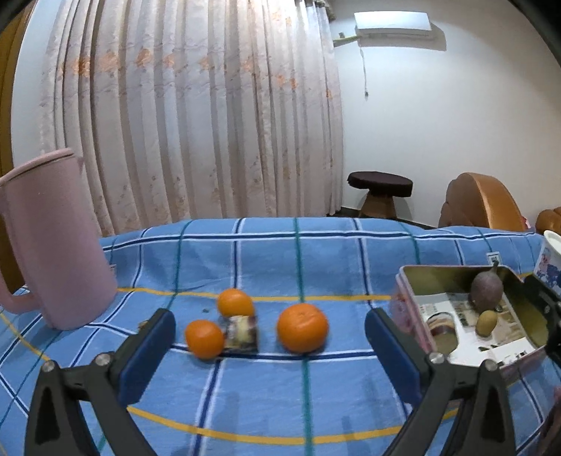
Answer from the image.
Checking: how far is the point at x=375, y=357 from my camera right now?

About 16.9 cm

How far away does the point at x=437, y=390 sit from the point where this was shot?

About 4.4 cm

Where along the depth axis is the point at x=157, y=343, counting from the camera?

About 7.9 cm

